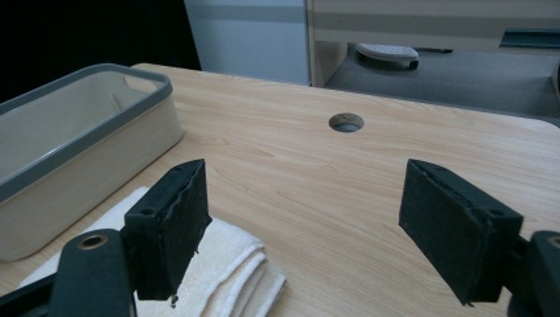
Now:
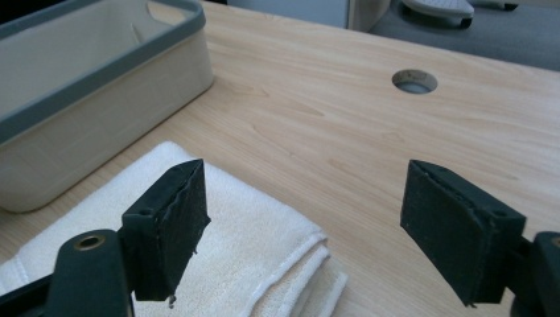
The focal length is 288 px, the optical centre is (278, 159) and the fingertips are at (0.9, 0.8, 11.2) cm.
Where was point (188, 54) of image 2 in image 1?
[159, 116]
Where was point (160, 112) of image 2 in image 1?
[137, 165]
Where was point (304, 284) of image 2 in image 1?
[245, 281]
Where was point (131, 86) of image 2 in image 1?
[112, 145]
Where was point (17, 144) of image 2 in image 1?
[17, 200]
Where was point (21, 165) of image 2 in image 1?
[19, 218]
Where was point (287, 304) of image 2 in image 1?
[232, 296]
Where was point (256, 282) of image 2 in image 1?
[210, 283]
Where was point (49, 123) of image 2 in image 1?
[44, 181]
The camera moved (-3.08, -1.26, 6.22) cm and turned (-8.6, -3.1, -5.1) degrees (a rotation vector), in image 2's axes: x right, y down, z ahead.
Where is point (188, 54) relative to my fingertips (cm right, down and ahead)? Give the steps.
In image 1: (159, 116)
Lens distortion: small
With the camera's turn undone = (159, 116) rotated by (8.6, 3.1, 5.1) degrees = (179, 62)
Parallax in x = 179 - 188 = -9 px, too small to triangulate
Estimated depth ~ 29.7 cm
Right of the camera = (x - centre x) * depth / focal length = (188 - 278) * 29.7 / 288 = -9.3 cm
Down from the camera = (y - centre y) * depth / focal length = (54 - 159) * 29.7 / 288 = -10.8 cm
From the fingertips = (right, down, depth) - fingertips = (-9.3, -10.8, 29.7) - (0.9, 0.8, 11.2) = (-10.2, -11.6, 18.5) cm
Would closing now pinch that exact spot? no
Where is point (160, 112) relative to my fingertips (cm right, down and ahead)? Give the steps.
In image 1: (137, 165)
Lens distortion: small
With the camera's turn undone = (137, 165) rotated by (8.6, 3.1, 5.1) degrees = (156, 110)
Parallax in x = 156 - 160 = -4 px, too small to triangulate
Estimated depth ~ 30.4 cm
Right of the camera ~ -12.6 cm
Down from the camera ~ -4.9 cm
From the fingertips = (right, down, depth) - fingertips = (-12.6, -4.9, 30.4) - (0.9, 0.8, 11.2) = (-13.5, -5.7, 19.2) cm
Would closing now pinch that exact spot? no
